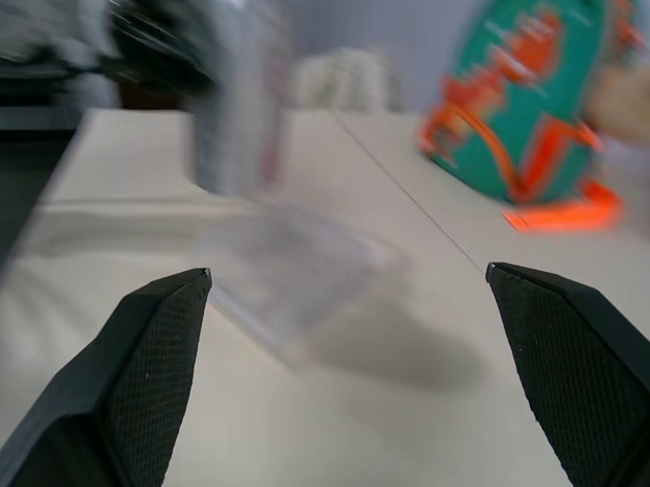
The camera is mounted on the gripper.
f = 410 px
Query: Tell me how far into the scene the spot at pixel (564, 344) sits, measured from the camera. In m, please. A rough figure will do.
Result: 0.07 metres.
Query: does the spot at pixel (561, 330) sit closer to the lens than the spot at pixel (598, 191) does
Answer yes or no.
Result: Yes.
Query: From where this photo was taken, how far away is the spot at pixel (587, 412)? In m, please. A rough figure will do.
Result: 0.07 metres.
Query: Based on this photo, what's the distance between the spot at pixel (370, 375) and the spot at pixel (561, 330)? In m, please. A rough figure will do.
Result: 0.21 metres.
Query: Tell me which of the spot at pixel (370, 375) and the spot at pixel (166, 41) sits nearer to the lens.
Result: The spot at pixel (166, 41).
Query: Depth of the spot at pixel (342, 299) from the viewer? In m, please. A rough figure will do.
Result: 0.33 metres.
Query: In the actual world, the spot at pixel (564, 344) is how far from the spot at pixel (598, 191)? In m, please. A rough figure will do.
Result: 0.51 metres.
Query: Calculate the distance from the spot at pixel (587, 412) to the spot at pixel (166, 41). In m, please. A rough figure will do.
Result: 0.20 metres.
